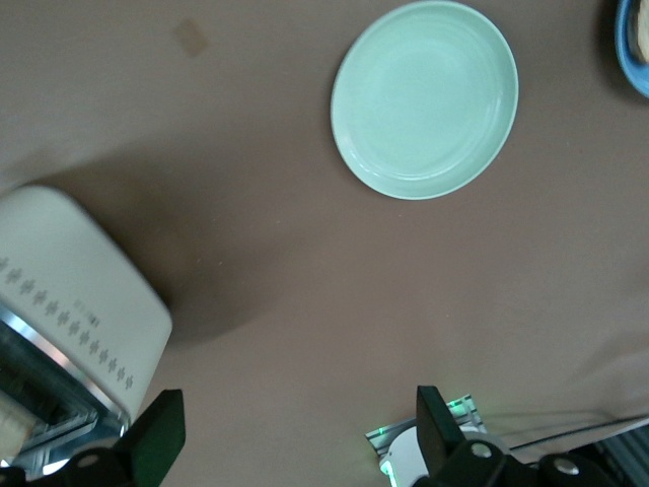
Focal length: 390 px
Give me the depth of pixel (164, 450). Measure in cm. A rough figure will do. Write numbers in words. Answer: Thirteen centimetres.
Give me the depth of pixel (115, 458). Measure in cm. A rough figure will do. Write numbers in words. Answer: Eleven centimetres.
Give me the depth of pixel (264, 351). Measure in cm. A rough figure will do. Write numbers in words. Answer: Fifty-eight centimetres.
Give me the depth of pixel (450, 69). Measure in cm. A rough figure will do. Write numbers in words. Answer: Forty-one centimetres.
